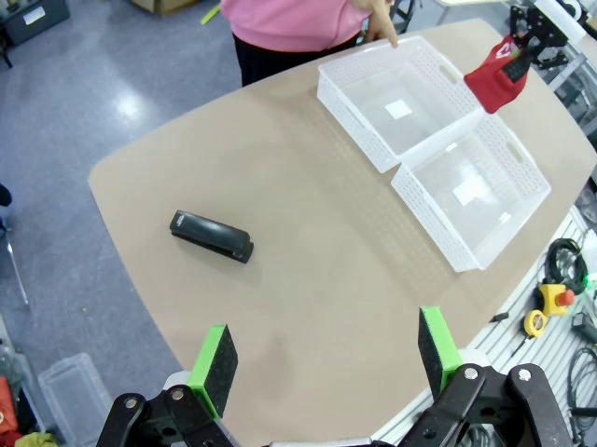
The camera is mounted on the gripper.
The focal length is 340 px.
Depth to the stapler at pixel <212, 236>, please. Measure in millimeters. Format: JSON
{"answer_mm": 434}

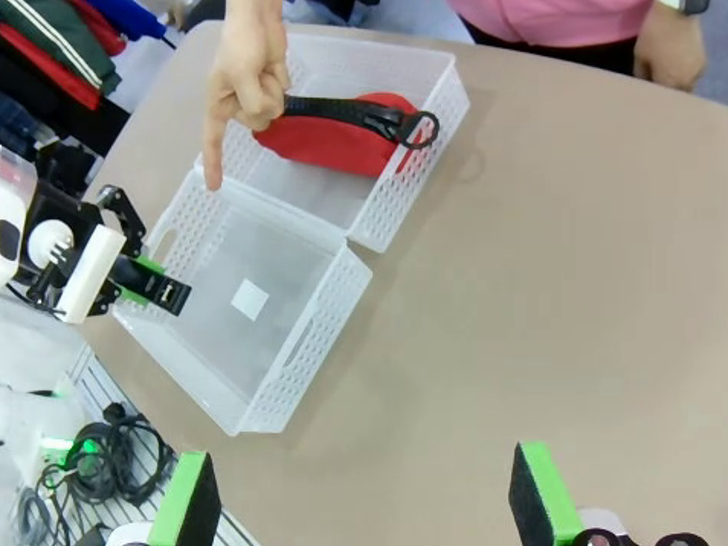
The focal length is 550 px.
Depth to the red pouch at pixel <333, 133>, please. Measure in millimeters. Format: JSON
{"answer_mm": 576}

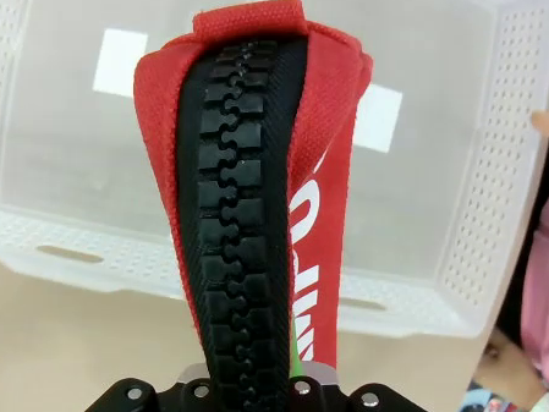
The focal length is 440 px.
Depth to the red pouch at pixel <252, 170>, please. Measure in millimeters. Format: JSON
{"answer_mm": 80}

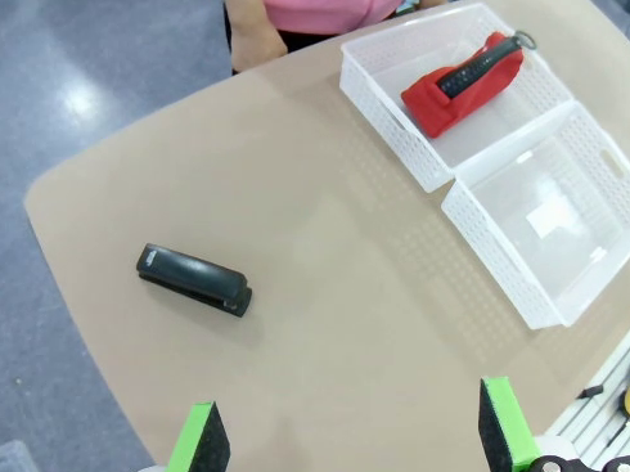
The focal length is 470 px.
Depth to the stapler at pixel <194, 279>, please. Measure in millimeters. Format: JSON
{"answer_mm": 432}

